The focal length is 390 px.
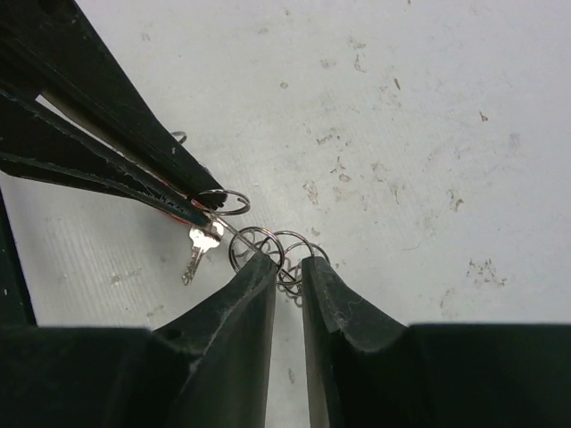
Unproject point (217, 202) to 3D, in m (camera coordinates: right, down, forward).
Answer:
(-0.025, -0.004, 0.141)

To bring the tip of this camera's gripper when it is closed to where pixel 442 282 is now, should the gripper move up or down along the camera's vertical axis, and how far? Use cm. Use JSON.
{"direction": "down", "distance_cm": 4.1}

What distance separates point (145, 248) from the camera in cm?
30.0

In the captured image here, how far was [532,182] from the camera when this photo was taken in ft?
1.199

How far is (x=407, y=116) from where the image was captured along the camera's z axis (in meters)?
0.360

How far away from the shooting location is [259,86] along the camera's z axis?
0.344 meters

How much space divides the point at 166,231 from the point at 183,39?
17.2 centimetres

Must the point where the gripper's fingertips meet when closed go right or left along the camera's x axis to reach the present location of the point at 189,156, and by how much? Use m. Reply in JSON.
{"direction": "left", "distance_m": 0.032}

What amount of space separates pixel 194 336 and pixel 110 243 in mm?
253

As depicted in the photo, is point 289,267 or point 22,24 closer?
point 22,24

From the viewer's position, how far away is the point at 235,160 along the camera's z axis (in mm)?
325

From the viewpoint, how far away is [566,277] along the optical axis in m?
0.349

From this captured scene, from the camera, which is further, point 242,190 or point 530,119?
point 530,119

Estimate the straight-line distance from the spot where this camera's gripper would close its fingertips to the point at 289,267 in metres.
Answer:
0.165

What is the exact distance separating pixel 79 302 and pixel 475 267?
0.322m

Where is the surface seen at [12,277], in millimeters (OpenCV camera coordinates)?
(-197, 46, 281)

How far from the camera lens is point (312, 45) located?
0.362m

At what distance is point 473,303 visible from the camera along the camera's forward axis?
0.330 meters

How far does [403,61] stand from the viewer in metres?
0.373

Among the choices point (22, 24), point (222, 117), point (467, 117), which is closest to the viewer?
point (22, 24)

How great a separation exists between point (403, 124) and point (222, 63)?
17.4 centimetres

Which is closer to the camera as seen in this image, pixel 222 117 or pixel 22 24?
pixel 22 24

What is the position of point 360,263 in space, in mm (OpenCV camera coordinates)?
(63, 41, 322)

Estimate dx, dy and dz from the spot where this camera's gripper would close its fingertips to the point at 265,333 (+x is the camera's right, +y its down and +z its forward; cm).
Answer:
(-0.6, 1.4, -4.6)

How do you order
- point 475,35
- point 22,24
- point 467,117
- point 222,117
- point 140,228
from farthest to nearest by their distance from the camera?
1. point 475,35
2. point 467,117
3. point 222,117
4. point 140,228
5. point 22,24

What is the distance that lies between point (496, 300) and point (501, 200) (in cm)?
9.4

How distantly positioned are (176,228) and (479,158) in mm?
284
